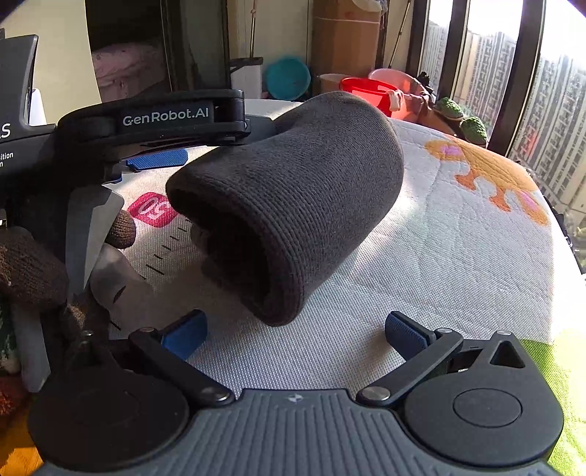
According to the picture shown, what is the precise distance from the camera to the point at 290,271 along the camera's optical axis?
104 mm

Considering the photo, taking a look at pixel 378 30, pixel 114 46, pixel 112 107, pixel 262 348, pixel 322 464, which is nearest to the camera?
pixel 322 464

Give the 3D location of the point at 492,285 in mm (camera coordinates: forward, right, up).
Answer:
(187, 168, -32)

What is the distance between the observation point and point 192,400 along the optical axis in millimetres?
56

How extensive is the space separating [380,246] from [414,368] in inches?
5.95

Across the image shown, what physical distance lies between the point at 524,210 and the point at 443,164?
0.428 feet

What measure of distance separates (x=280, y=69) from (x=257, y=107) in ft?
5.924

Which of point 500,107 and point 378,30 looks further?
point 378,30

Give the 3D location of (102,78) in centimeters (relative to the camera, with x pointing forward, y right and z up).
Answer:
(111.5, -118.5, 104.4)

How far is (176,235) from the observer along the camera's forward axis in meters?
0.220

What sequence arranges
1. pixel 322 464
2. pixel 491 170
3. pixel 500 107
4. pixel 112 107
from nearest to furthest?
1. pixel 322 464
2. pixel 112 107
3. pixel 491 170
4. pixel 500 107

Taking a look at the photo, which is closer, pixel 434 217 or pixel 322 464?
pixel 322 464

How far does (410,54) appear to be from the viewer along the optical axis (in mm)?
1720

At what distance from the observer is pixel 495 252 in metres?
0.213

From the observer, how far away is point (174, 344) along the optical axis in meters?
0.099

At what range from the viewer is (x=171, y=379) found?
0.063 meters

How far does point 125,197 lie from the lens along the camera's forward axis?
0.852 ft

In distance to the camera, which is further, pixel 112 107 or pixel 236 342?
pixel 236 342

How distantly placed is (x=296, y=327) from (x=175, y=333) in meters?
0.084

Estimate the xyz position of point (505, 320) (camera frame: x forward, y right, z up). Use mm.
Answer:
(164, 167, -58)

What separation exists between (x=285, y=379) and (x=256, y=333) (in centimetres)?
3.6

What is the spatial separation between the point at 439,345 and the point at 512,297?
0.170 meters

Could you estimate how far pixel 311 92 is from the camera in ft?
6.122
